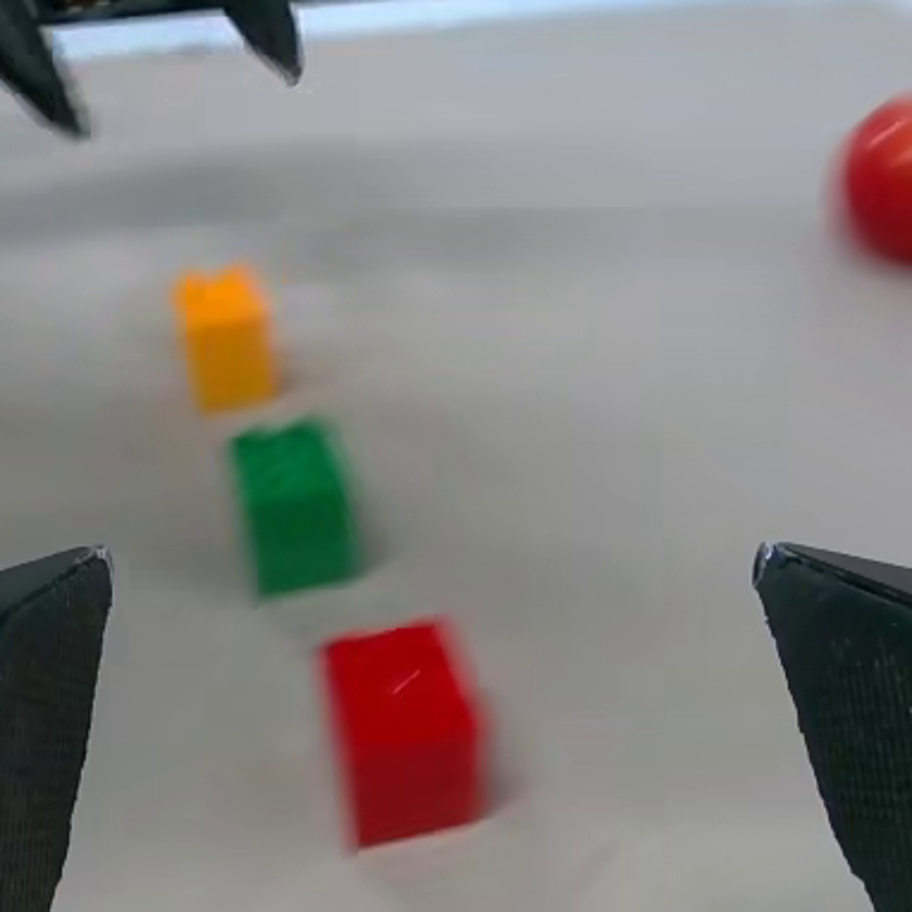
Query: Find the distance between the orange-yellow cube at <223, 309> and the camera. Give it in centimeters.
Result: 30.6cm
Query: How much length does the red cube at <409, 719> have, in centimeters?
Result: 4.2cm
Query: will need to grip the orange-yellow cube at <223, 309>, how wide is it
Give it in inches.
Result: 1.1in
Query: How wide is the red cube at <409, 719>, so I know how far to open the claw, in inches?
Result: 1.1in
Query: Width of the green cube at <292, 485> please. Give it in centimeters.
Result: 2.6cm
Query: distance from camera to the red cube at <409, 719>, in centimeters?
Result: 18.1cm
